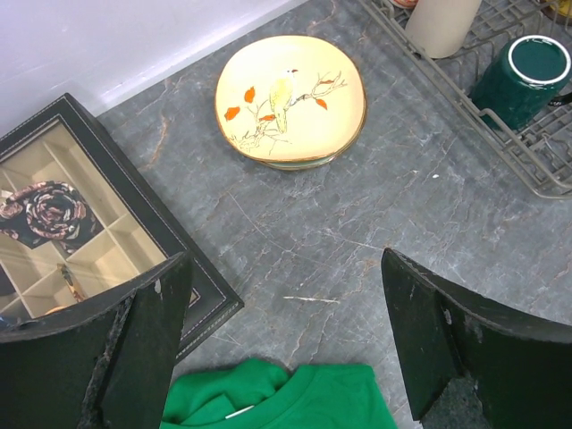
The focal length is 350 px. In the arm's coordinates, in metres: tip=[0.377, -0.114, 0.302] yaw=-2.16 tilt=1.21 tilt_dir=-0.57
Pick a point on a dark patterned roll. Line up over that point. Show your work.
Dark patterned roll: pixel (45, 210)
Spot straight below the gripper: (306, 309)
Error right in the image ≈ -0.295 m
Error up in the image ≈ 0.106 m
Image right, in the arm's axes = (cos(yaw), sin(yaw)) = (cos(-2.16), sin(-2.16)) = (-0.556, -0.831)
Image up, in the arm's axes = (-sin(yaw), cos(yaw)) = (0.831, -0.556)
Move = error right × image right + error up × image up = -0.295 × (-0.556, -0.831) + 0.106 × (0.831, -0.556) = (0.252, 0.186) m
New position = tip + move = (0.377, -0.114) + (0.252, 0.186) = (0.629, 0.072) m
Distance to move = √(0.252² + 0.186²) = 0.313 m
Lined up before the move (within 0.02 m)? 0.313 ≥ 0.02, so no
